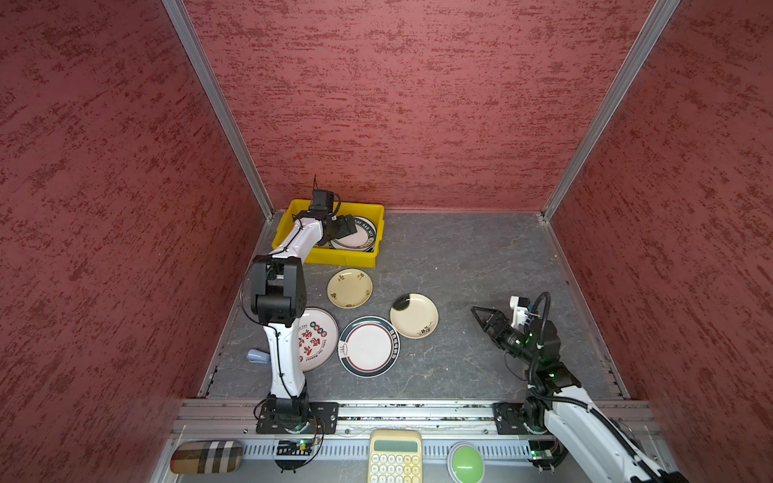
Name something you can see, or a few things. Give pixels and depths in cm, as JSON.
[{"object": "small cream plate with calligraphy", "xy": [349, 288], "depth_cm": 99.4}]
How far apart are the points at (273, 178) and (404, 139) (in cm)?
54.6
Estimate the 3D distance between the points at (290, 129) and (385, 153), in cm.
33.4
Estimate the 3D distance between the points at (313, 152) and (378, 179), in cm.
26.2
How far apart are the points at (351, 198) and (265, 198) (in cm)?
35.4
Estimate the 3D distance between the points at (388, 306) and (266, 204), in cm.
68.9
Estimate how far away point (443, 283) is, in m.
1.031
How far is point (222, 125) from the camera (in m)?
0.950
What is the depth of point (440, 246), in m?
1.134
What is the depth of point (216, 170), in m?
0.918
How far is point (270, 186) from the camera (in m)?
1.185
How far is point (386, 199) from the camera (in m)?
1.240
